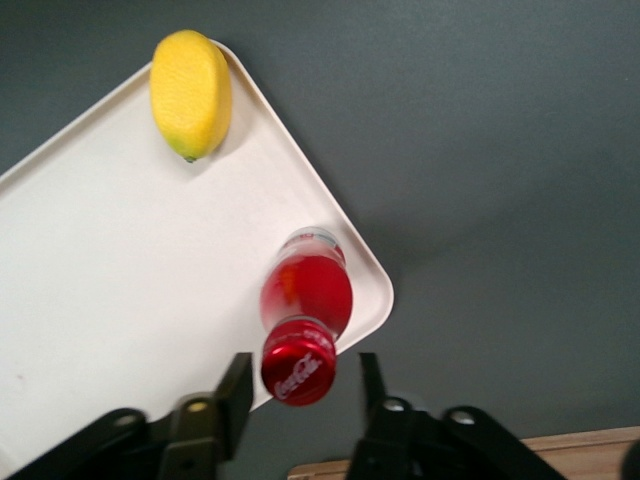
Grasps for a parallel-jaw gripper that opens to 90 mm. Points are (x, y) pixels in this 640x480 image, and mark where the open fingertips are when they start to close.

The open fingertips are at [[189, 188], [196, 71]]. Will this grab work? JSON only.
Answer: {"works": false, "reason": "finger_hits_object"}

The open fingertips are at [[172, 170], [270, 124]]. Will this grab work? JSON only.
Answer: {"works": false, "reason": "slips"}

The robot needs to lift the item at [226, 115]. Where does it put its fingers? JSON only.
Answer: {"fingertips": [[147, 89], [248, 98]]}

